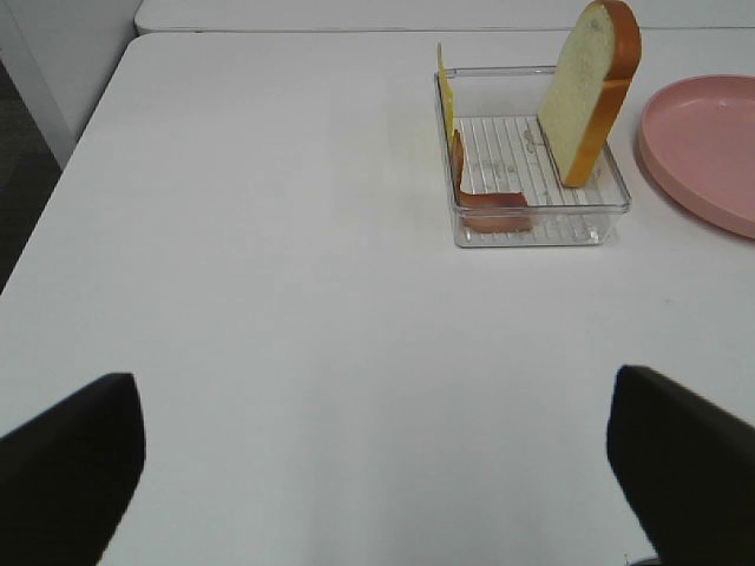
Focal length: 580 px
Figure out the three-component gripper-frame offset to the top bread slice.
17.7 centimetres right, 5.4 centimetres up, 37.3 centimetres forward
